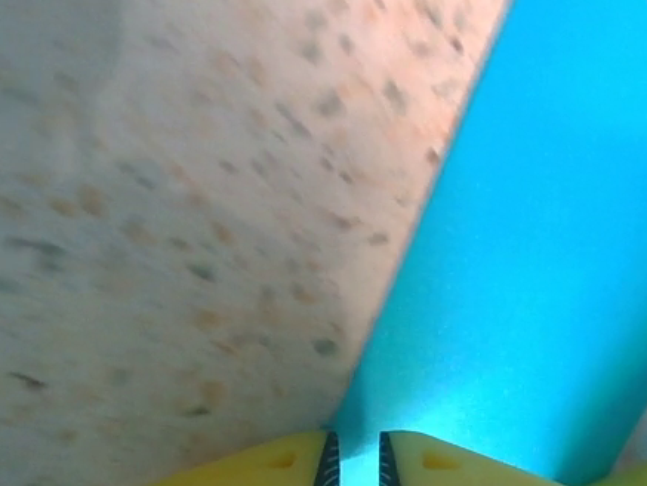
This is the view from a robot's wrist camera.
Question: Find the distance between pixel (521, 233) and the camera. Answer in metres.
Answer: Pixel (521, 233) sits about 0.10m away.

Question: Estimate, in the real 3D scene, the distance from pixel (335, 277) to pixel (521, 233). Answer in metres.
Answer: Looks like 0.04m.

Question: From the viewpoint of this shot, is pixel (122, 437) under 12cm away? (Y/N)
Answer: Y

